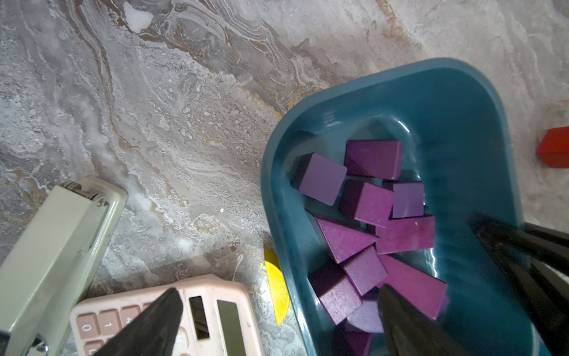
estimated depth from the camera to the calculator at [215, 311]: 146mm.
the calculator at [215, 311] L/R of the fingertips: Left.
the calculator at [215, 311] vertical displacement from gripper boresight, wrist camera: 57mm down.
